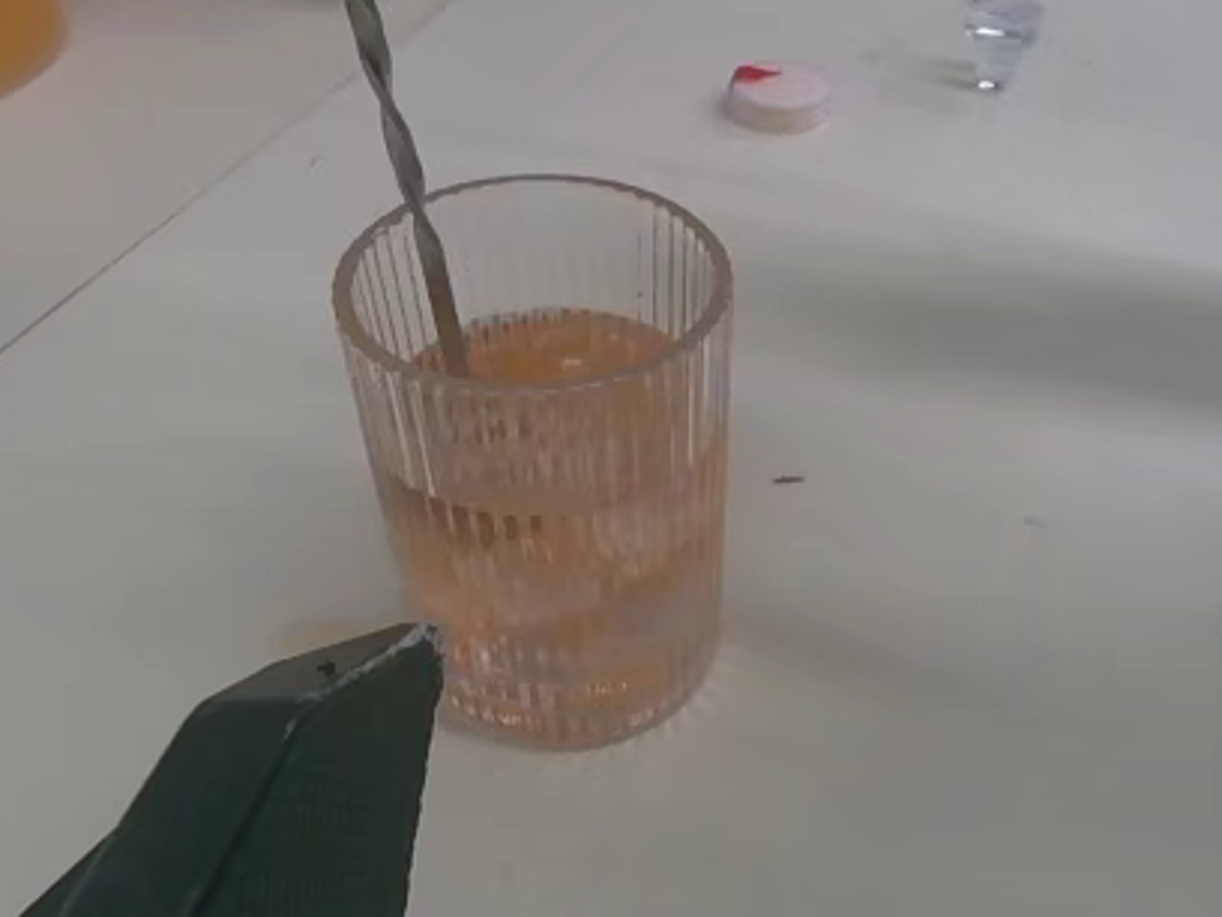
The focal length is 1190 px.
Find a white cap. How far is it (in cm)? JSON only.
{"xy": [771, 97], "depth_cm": 43.0}
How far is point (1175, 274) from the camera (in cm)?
37.8
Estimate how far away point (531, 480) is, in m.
0.193
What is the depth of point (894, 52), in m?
0.486
